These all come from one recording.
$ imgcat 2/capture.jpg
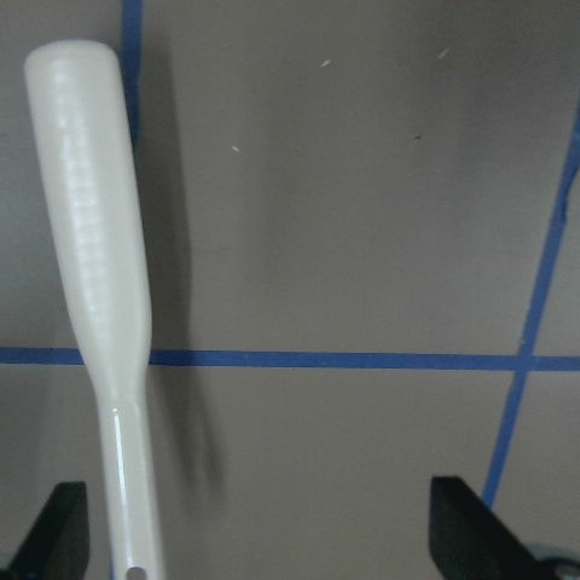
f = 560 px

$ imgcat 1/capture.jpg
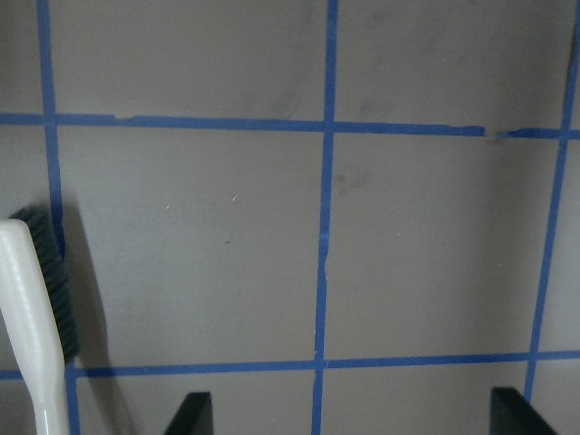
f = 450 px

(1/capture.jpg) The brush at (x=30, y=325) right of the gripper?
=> No
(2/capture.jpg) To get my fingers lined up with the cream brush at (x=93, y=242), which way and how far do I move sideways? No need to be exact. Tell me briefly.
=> That's 6 centimetres to the left.
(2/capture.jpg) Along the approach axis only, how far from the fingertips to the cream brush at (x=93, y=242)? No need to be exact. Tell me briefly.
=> About 9 centimetres.
